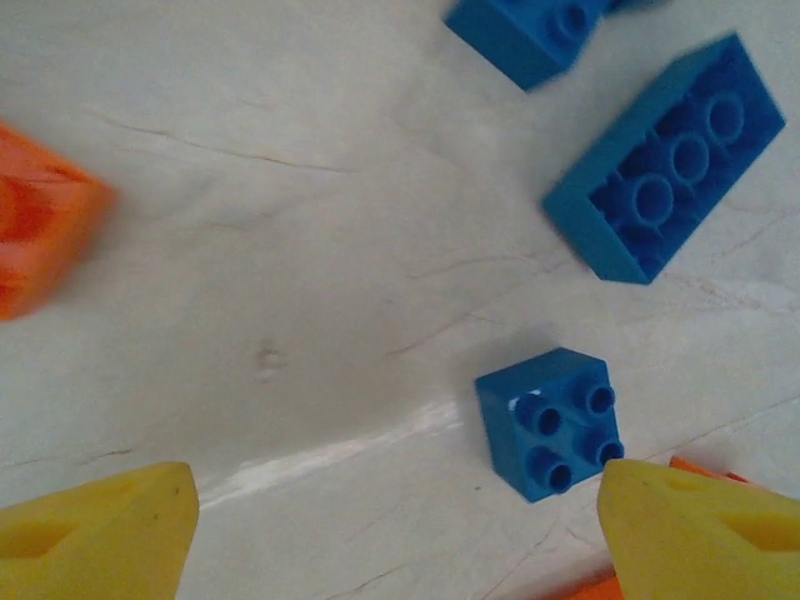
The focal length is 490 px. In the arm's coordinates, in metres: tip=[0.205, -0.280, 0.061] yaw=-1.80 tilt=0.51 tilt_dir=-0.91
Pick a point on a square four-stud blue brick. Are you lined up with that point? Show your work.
Square four-stud blue brick: pixel (550, 425)
Going straight down, the gripper lands at: (344, 422)
Gap right in the picture ≈ 0.049 m
Gap up in the picture ≈ 0.000 m
Picture right, in the arm's axes = (cos(yaw), sin(yaw)) = (cos(-1.80), sin(-1.80)) = (-0.227, -0.974)
Picture up, in the arm's axes = (-sin(yaw), cos(yaw)) = (0.974, -0.227)
Move = gap right * picture right + gap up * picture up = 0.049 * (-0.227, -0.974) + 0.000 * (0.974, -0.227) = (-0.011, -0.048) m
Goal = tip + move = (0.205, -0.280) + (-0.011, -0.048) = (0.194, -0.328) m
Distance to move = sqrt((-0.011)^2 + (-0.048)^2) = 0.049 m
Lined up (within 0.02 m)? 0.049 >= 0.02, so no
